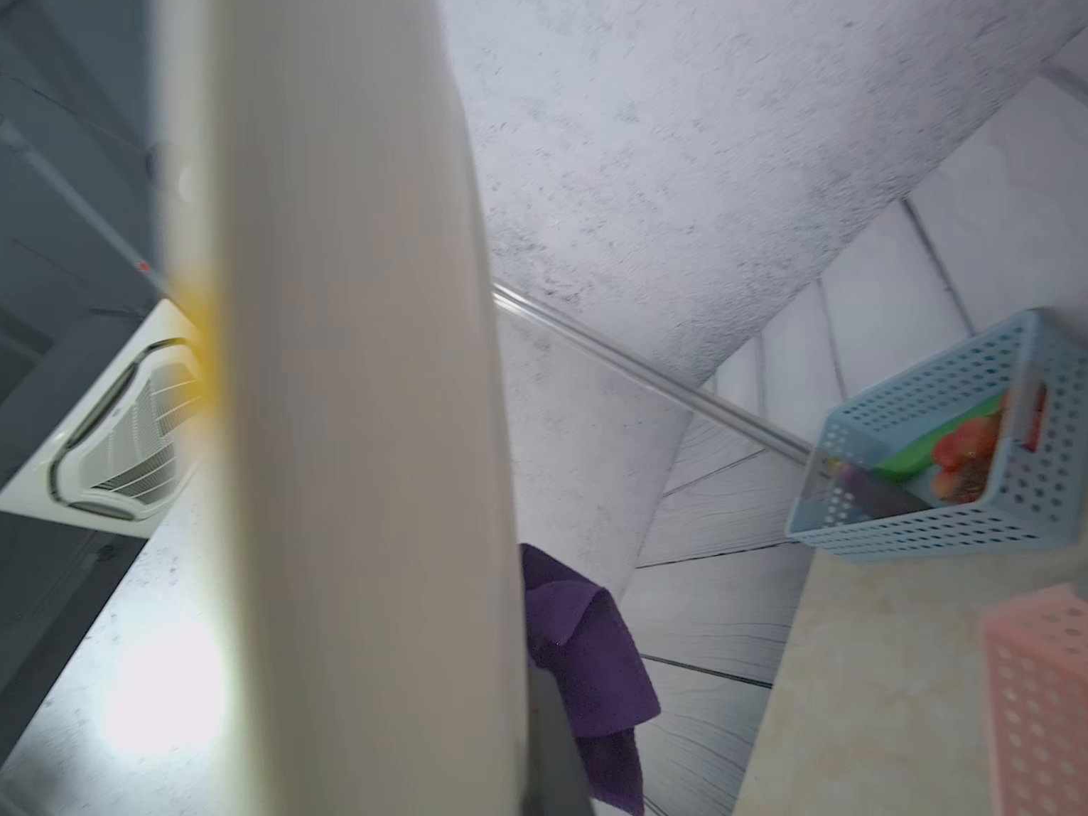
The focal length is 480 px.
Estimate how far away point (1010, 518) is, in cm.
41.0
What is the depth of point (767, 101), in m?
0.44
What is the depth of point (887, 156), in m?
0.43
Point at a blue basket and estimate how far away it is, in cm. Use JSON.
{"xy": [1024, 515], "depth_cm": 41.0}
